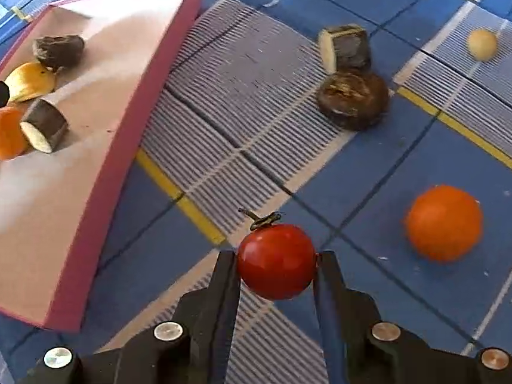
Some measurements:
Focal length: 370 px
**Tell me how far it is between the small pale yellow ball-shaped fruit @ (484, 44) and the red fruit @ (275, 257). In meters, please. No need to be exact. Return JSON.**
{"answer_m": 0.24}

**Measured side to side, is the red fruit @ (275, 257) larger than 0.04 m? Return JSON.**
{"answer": false}

